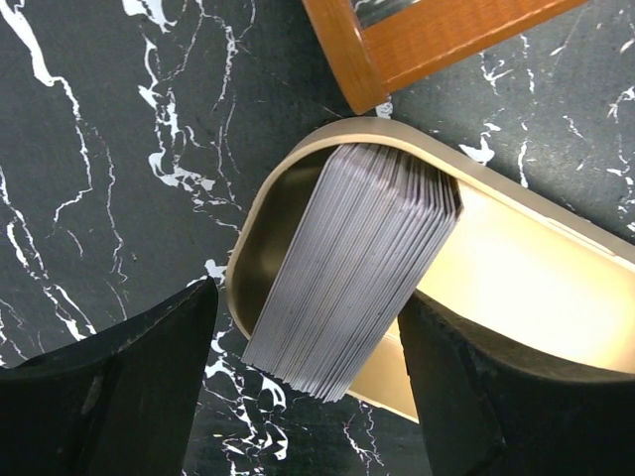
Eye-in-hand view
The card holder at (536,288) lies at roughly 7 in from the camera.
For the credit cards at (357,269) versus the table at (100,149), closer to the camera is the credit cards.
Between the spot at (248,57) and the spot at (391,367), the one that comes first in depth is the spot at (248,57).
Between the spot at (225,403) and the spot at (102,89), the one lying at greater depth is the spot at (225,403).
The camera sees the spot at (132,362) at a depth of 3 in.
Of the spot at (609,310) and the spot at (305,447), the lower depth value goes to the spot at (609,310).
